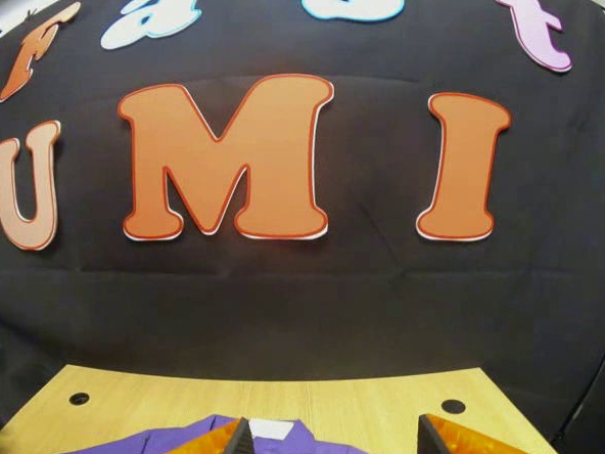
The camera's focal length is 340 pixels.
Q: I need to know which of pixel 157,87 and pixel 195,345 is farther from the camera.
A: pixel 195,345
Q: Pixel 51,216: less than 31 cm from camera?
A: no
Q: Give the depth of pixel 350,122 relative to the camera. Use centimetres. Roughly is fine.
A: approximately 49 cm
Q: If I'm looking through this camera, how far away is pixel 314,315, in centimetres? Roughly is fine.
A: approximately 58 cm
Q: How far apart are pixel 155,280 and pixel 157,87 in real space, point to point, in centimetres? Roughly is fine.
A: approximately 39 cm
